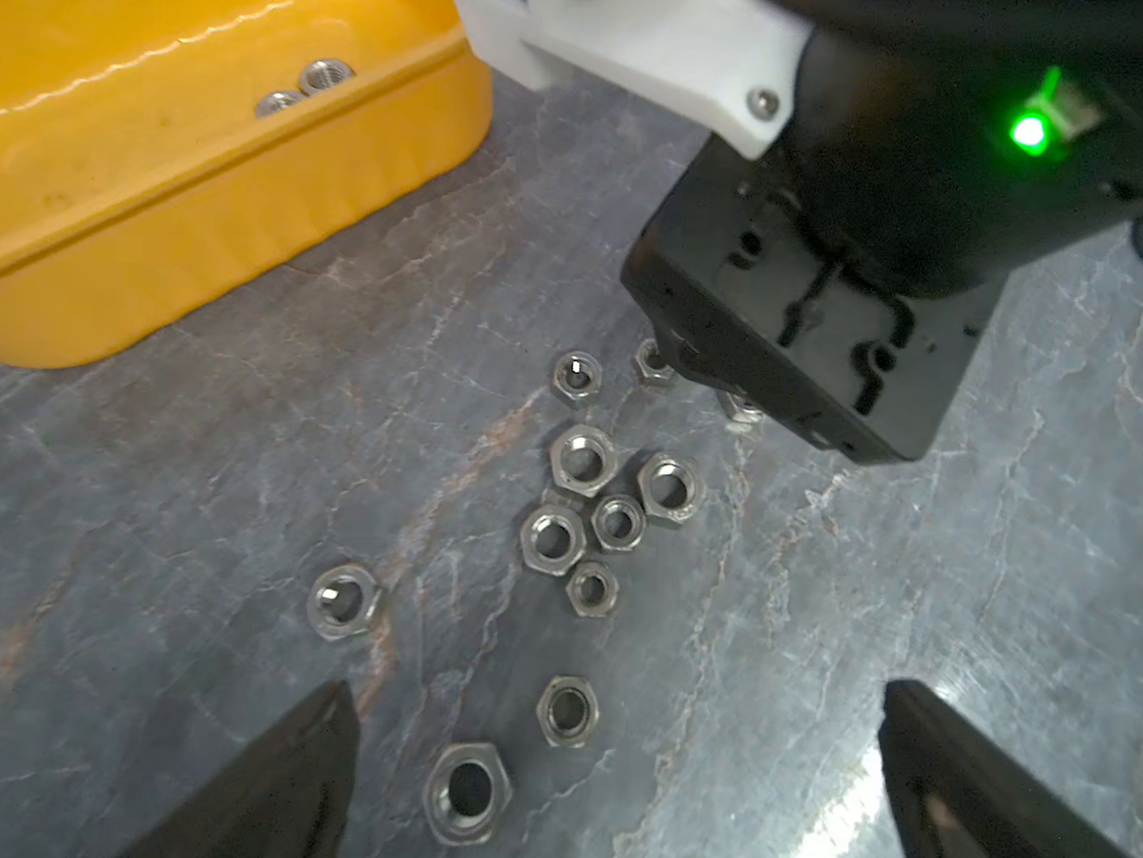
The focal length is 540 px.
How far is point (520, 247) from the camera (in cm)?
24.4
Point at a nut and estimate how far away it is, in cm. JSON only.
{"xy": [468, 792], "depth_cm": 16.6}
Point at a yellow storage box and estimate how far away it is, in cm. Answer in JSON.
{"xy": [67, 184], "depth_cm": 23.3}
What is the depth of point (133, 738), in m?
0.164
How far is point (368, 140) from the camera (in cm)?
20.3
